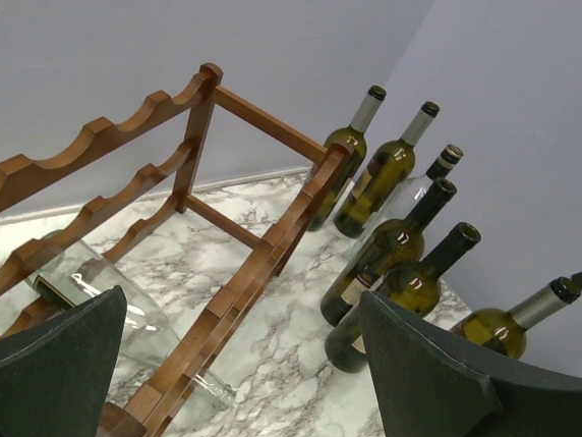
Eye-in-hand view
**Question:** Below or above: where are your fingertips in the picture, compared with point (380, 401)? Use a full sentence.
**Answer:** The fingertips appear above point (380, 401) in the picture.

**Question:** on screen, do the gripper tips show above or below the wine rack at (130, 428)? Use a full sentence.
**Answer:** The gripper tips appear above the wine rack at (130, 428) in the picture.

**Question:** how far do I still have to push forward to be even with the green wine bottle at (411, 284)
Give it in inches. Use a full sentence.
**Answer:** Counting only the direction the gripper points, the green wine bottle at (411, 284) is ahead of the jaw tips by 7.7 in.

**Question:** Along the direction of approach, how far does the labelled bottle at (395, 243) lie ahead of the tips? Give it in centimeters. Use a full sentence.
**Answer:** Ignoring sideways offset, the labelled bottle at (395, 243) is ahead of the fingertips along the gripper's pointing direction by 26.5 cm.

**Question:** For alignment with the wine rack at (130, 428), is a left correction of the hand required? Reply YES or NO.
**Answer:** YES

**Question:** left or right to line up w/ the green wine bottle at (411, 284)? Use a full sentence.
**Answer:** Horizontally, the green wine bottle at (411, 284) is offset from the gripper to the right.

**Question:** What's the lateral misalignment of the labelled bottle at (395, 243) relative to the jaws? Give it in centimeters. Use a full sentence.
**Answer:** To be in line with the labelled bottle at (395, 243), the fingertips should slide 18.7 cm right.

